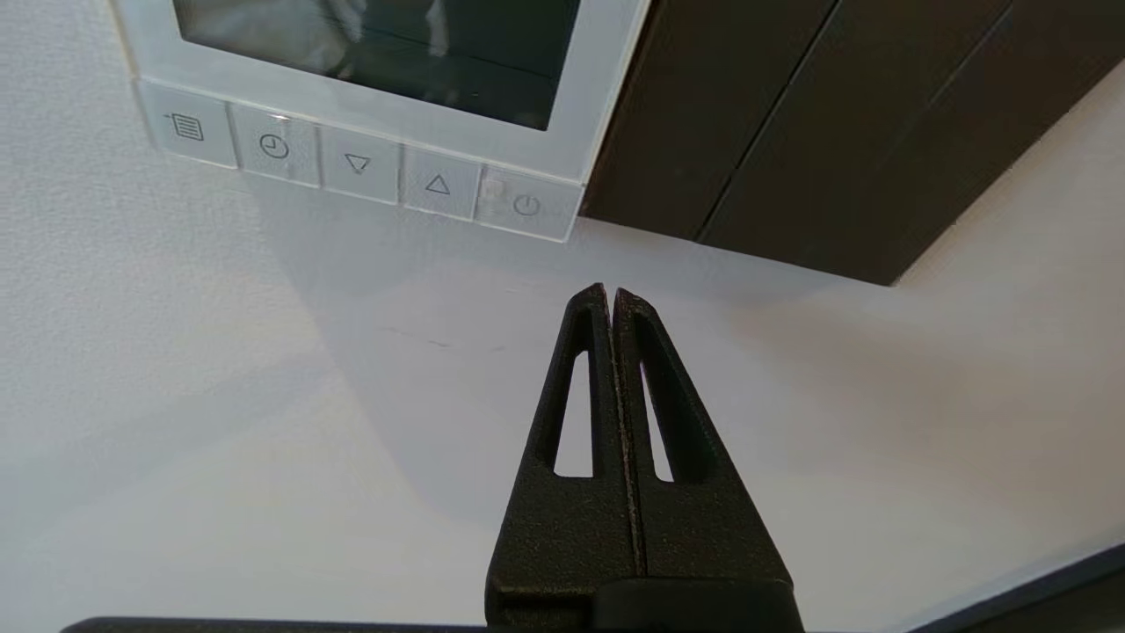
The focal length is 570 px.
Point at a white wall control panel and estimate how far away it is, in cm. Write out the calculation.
Pixel: (387, 132)
Edges: (146, 120), (608, 120)
Span in the image = 608 - 146 = 462 px
True span: about 8.7 cm
Distance from the camera = focal length * true span / span in the image = 570 * 8.7 / 462 = 10.7 cm
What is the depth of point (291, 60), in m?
0.10
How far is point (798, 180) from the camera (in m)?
0.12
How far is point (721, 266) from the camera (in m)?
0.15
